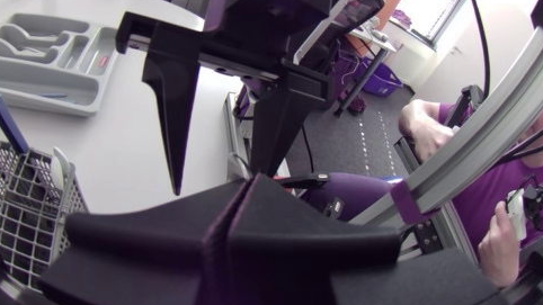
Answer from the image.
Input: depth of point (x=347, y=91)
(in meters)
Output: The depth is 2.359 m.
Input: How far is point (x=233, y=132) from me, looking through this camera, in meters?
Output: About 0.449 m from the camera.
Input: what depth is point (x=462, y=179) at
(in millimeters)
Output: Estimated at 128 mm.
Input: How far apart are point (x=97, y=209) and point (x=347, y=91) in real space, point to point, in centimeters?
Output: About 238.4 cm.
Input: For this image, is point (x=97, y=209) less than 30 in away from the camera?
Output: Yes.
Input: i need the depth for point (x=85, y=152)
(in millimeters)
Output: Roughly 328 mm from the viewpoint.
